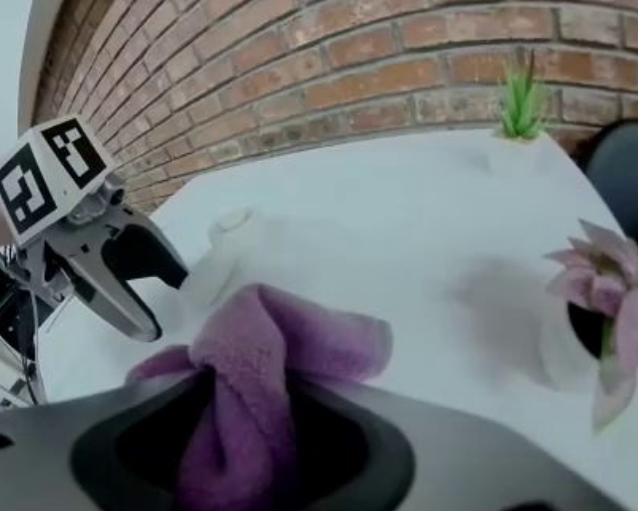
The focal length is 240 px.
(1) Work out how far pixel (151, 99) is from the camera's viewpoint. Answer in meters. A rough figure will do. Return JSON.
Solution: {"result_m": 0.47}
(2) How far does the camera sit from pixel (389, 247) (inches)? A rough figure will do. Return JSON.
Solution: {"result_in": 9}
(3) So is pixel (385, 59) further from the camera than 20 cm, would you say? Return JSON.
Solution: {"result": true}
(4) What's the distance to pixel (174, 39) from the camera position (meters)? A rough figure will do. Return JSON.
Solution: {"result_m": 0.34}
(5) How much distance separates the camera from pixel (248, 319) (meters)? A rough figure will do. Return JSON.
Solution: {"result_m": 0.10}
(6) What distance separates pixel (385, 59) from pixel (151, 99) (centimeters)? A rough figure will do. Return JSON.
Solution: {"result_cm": 58}
